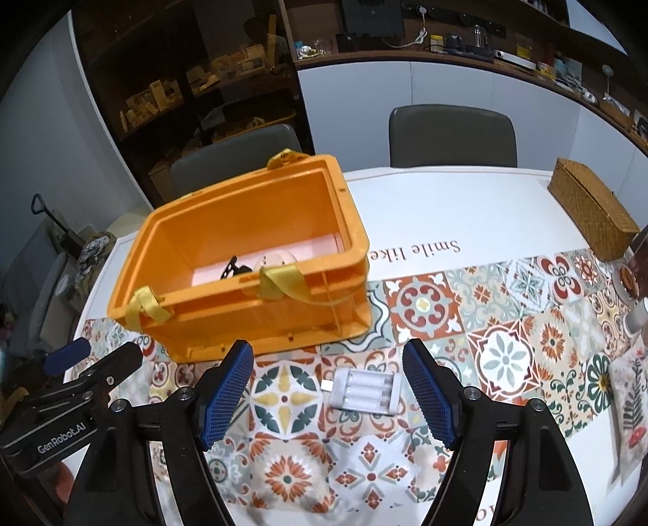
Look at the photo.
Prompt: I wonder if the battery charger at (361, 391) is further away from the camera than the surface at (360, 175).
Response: No.

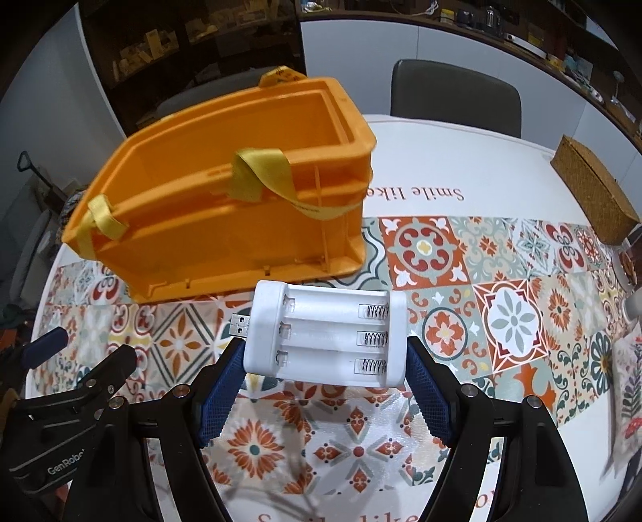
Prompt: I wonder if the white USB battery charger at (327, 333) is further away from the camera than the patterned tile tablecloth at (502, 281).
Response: No.

